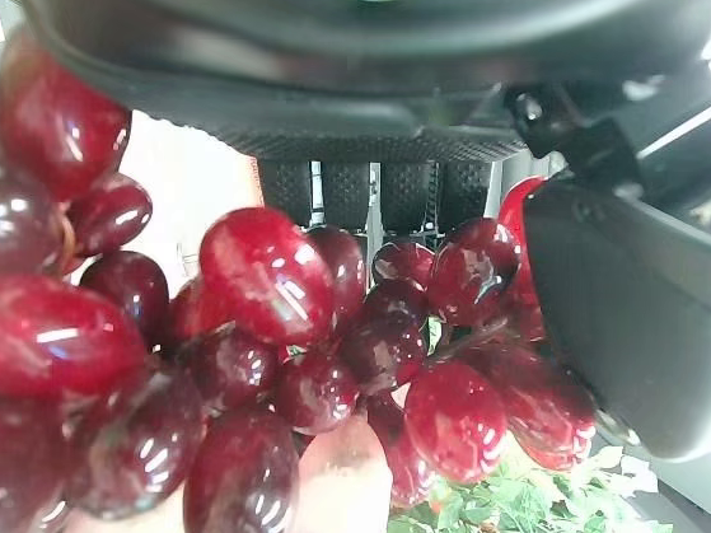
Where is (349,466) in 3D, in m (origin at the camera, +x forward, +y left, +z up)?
(0.082, 0.001, -0.043)

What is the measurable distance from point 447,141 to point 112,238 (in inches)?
3.10

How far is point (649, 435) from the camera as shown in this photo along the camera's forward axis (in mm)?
68

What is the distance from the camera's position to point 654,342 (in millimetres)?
58

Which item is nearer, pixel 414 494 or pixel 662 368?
pixel 662 368

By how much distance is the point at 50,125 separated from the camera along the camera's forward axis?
0.238 feet

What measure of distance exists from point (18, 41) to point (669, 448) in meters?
0.14

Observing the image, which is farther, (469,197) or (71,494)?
(469,197)

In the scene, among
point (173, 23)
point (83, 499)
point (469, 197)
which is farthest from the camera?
point (469, 197)

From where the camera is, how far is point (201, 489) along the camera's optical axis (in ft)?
0.24

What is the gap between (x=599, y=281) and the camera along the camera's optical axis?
62mm

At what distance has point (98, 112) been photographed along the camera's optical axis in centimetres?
7.5

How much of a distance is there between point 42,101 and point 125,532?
8.5 centimetres

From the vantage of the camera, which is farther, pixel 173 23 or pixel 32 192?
pixel 32 192

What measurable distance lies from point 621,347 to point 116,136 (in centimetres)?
10.3

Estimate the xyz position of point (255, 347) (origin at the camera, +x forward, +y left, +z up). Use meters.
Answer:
(0.083, 0.022, -0.018)

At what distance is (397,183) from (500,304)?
0.157 feet

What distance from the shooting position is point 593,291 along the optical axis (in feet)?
0.21

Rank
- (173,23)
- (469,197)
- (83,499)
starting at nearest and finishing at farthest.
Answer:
(173,23), (83,499), (469,197)

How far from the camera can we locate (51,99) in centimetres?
7.1

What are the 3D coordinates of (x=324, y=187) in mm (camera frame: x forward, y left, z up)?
(116, 9, 24)

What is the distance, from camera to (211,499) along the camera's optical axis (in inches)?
2.86
